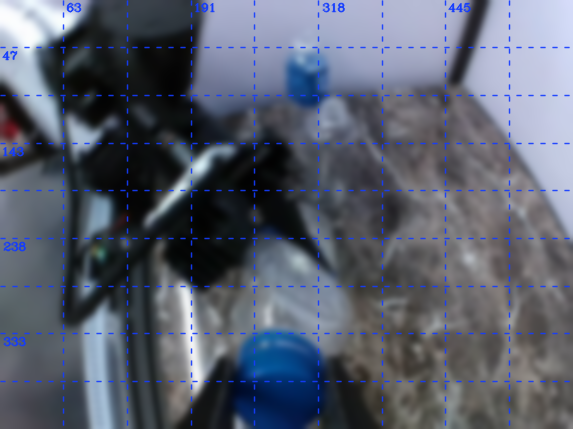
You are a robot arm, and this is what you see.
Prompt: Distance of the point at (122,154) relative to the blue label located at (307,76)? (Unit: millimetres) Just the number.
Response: 278

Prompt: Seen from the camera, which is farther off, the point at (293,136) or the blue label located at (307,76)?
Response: point at (293,136)

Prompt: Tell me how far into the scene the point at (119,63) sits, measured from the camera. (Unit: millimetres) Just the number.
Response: 133

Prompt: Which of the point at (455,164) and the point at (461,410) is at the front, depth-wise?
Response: point at (461,410)

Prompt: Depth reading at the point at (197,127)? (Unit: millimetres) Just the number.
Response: 190

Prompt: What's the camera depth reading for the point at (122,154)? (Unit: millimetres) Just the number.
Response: 380

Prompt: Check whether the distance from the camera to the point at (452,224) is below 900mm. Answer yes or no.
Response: yes

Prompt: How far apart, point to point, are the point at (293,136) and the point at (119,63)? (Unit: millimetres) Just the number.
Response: 424

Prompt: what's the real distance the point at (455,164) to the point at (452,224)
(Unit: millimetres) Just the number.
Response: 129

